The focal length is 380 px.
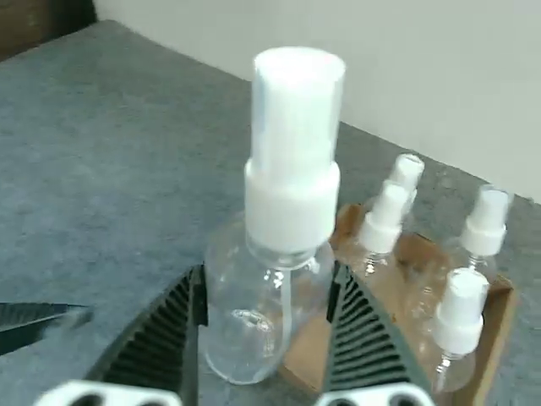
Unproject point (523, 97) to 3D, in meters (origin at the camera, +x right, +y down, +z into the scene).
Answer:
(0.227, -0.098, 0.355)

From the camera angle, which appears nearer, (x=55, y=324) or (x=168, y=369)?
(x=168, y=369)

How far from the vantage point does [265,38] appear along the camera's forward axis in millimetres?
482

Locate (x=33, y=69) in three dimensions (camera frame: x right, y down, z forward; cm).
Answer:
(-34.9, -18.9, 53.9)

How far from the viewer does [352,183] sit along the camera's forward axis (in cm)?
41.6

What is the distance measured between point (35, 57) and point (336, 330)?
0.65m

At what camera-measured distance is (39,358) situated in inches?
11.39

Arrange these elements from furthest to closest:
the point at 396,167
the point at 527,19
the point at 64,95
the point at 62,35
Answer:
1. the point at 62,35
2. the point at 64,95
3. the point at 527,19
4. the point at 396,167

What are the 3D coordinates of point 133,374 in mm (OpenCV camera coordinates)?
(-31, 36, 81)

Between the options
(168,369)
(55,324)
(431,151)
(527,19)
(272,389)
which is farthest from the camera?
(431,151)

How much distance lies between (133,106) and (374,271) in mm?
384

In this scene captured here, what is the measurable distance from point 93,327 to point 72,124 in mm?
271

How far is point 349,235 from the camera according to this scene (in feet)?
1.22

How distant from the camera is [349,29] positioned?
16.19 inches

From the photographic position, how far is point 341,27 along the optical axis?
416mm

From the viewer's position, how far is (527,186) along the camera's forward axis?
40.2 cm

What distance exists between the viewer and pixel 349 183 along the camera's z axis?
1.367 feet

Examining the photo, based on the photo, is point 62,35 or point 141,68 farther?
point 62,35

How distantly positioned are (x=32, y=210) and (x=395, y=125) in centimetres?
39.9

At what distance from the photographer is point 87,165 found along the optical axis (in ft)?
1.38

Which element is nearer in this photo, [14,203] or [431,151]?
[14,203]

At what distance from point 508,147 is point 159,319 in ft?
1.32

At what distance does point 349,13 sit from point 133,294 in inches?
13.70
